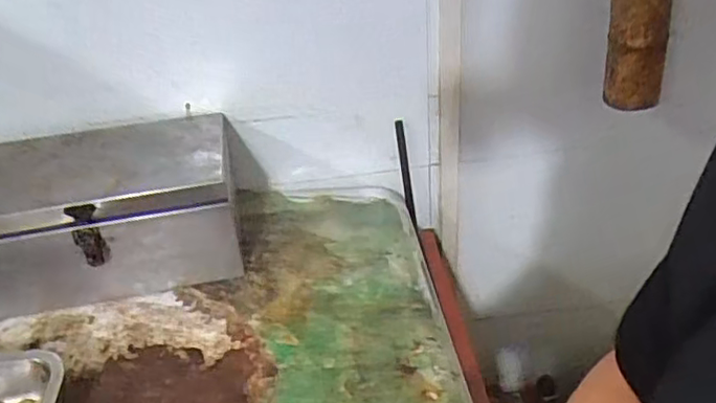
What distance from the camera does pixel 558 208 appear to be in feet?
3.317

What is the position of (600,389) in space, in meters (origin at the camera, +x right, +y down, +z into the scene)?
(0.140, 0.109, 0.389)

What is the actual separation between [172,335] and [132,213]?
0.437 ft

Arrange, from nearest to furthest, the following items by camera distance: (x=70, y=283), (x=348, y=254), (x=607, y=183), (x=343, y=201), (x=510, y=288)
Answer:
1. (x=70, y=283)
2. (x=348, y=254)
3. (x=343, y=201)
4. (x=607, y=183)
5. (x=510, y=288)

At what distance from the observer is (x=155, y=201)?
67.4 cm

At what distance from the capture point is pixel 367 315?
2.281ft

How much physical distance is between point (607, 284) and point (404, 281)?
503 millimetres

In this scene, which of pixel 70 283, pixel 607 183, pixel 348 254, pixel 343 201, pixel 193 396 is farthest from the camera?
pixel 607 183

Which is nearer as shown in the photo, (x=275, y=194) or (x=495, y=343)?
(x=275, y=194)

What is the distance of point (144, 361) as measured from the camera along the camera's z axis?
66.1 cm

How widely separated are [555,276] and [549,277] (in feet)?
0.034

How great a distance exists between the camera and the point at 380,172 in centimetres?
91.9

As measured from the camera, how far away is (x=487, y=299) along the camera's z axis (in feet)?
3.558

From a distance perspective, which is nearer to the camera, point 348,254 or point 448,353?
point 448,353

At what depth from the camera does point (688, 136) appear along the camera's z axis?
36.56 inches

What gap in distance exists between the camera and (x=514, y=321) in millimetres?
1121

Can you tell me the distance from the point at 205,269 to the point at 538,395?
719mm

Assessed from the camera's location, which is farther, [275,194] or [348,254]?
[275,194]

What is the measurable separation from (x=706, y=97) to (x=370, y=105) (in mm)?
448

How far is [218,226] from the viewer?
716mm

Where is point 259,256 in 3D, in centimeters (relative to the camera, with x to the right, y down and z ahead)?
(-11.8, 6.6, 79.0)

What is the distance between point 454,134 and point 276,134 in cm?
24.8

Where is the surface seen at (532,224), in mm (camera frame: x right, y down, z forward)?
(266, 35, 1022)
